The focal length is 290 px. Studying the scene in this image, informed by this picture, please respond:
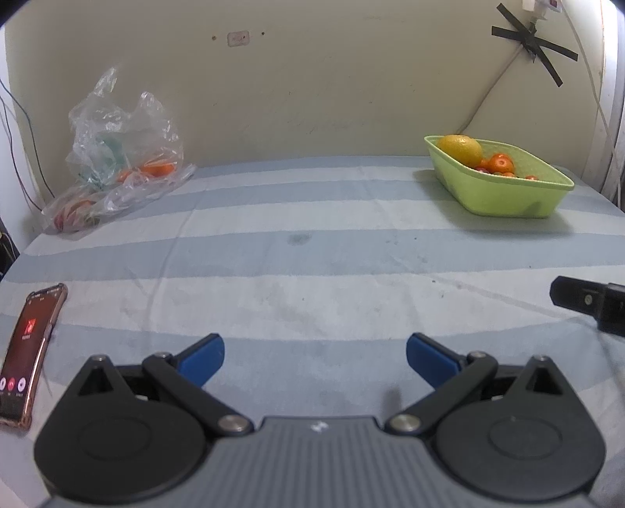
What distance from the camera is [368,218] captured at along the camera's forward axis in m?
0.289

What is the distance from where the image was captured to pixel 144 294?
22.3 centimetres

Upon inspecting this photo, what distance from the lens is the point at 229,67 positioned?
0.361 m

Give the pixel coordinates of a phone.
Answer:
(27,351)

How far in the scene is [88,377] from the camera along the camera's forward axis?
0.065 meters

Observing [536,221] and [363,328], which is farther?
[536,221]

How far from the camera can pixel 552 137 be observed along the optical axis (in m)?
0.417

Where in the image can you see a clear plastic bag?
(116, 156)

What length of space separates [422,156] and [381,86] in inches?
5.79

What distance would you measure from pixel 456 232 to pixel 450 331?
0.404 feet

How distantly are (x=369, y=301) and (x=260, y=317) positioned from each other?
0.079 m

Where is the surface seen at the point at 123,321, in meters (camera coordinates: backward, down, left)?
(-0.200, 0.045, 0.164)

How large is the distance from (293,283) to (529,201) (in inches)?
10.71

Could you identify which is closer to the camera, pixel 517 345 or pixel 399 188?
pixel 517 345

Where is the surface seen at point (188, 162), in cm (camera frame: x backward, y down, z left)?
(-45.9, -19.0, 23.4)

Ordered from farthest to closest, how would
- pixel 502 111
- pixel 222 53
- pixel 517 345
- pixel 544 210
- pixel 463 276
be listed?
pixel 502 111 → pixel 222 53 → pixel 544 210 → pixel 463 276 → pixel 517 345

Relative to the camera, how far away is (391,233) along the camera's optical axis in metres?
0.266

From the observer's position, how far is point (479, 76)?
14.24 inches

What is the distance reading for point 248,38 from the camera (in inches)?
13.04
